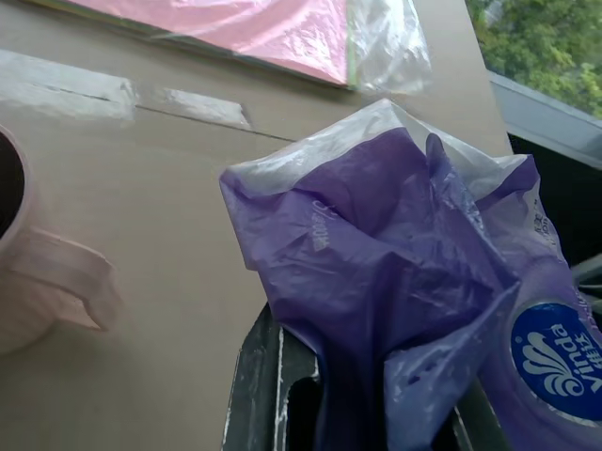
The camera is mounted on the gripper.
Input: Could you estimate how far the crumpled purple plastic bag near column 395, row 311 is from the camera (mm)? Just the number.
Output: 64
Input: Tell me the distance between the camera and pixel column 396, row 208. Report lengths in mm. Just the number.
Output: 84
Input: Looking from the camera, how much further away is pixel column 128, row 18 than pixel column 157, row 274 (mm)? Just the number.
Output: 77
Input: Measure the crumpled purple plastic bag near column 395, row 311 to pixel column 157, row 274, straight line. Report lengths in mm. Just the number.
Output: 178
Input: From the camera, how far is pixel column 485, row 257 (mm)? Just the number.
Output: 66
Input: i need the depth for pixel column 53, row 66
Report lengths in mm. Just the number.
Output: 259
Input: How far is pixel column 53, row 66 to pixel column 396, row 208 (mm)? Just the number.
Output: 283
